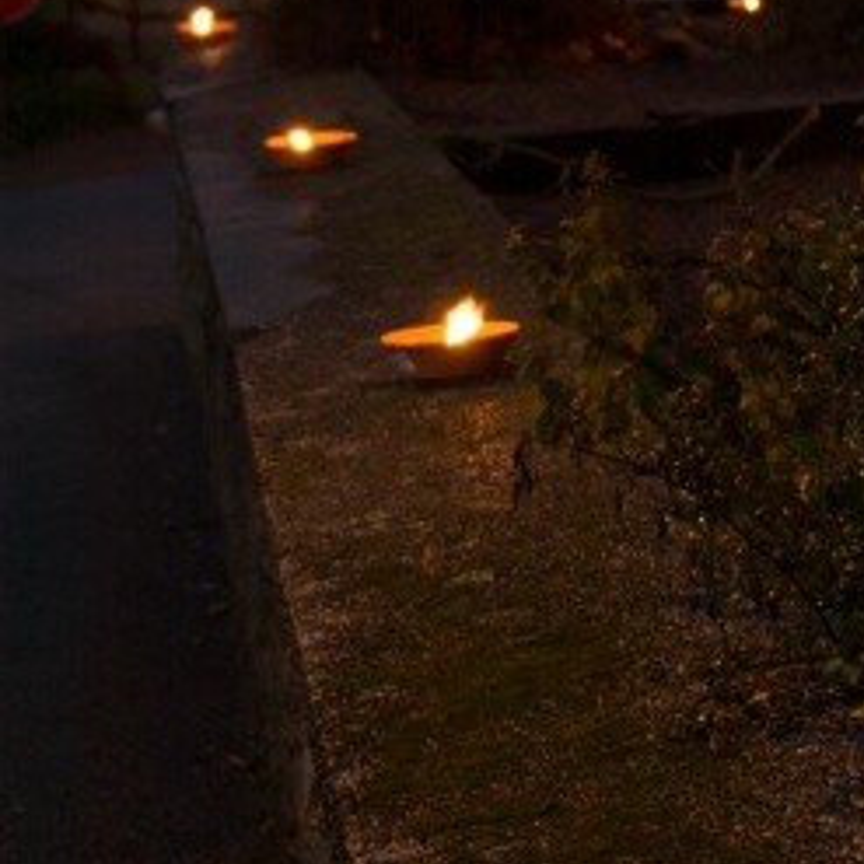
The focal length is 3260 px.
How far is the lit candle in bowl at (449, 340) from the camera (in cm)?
626.6
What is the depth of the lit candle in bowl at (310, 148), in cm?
1007.8
